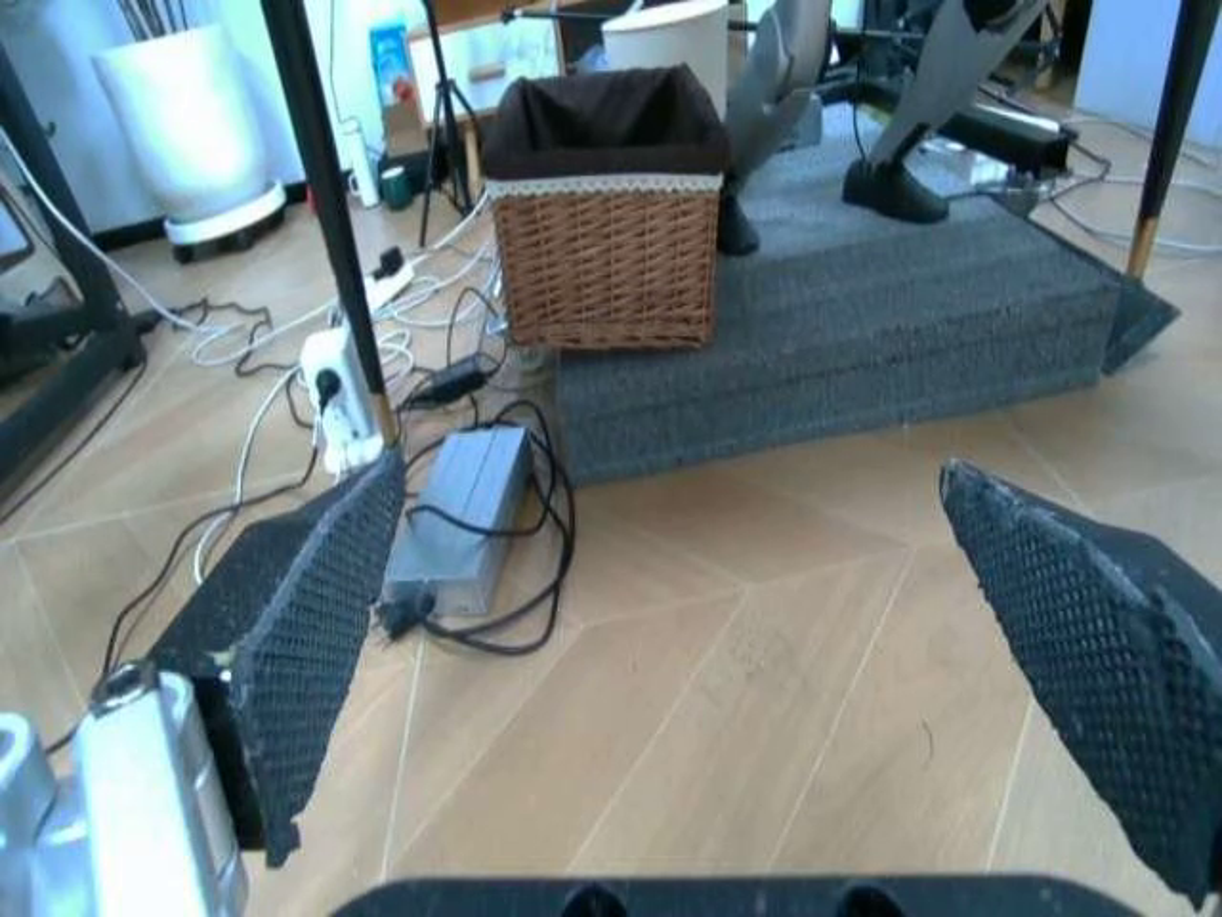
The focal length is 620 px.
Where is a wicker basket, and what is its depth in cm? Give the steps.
Location: (608, 266)
Edges: (503, 262), (713, 262)
Apparent size = 713 − 503 = 210 px
True size ≈ 28.7 cm
Distance from the camera = focal length × true size / apparent size = 620 × 28.7 / 210 = 84.7 cm
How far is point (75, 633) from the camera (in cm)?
87.9
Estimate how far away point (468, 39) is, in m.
1.996
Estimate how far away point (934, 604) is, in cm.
68.0
